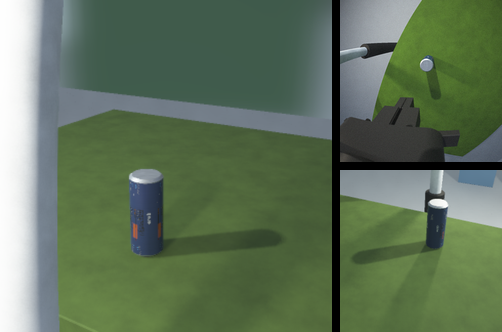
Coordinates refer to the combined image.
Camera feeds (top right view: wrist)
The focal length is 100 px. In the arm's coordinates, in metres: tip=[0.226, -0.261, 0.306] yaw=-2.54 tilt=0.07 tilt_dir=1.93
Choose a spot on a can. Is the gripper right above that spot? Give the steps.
Can: pixel (427, 63)
Going straight down, the gripper lands at: (425, 63)
Offset right in the picture ≈ 0.006 m
Offset up in the picture ≈ -0.004 m
Picture right, in the arm's axes = (cos(yaw), sin(yaw)) = (cos(-2.54), sin(-2.54)) = (-0.824, -0.566)
Picture up, in the arm's axes = (-sin(yaw), cos(yaw)) = (0.566, -0.824)
Move = offset right × picture right + offset up × picture up = 0.006 × (-0.824, -0.566) + (-0.004) × (0.566, -0.824) = (-0.007, 0.000) m
Target = tip + move = (0.226, -0.261) + (-0.007, 0.000) = (0.219, -0.261) m
Distance to move = √((-0.007)² + 0.000²) = 0.007 m
Lined up (within 0.02 m)? 0.007 < 0.02, so yes
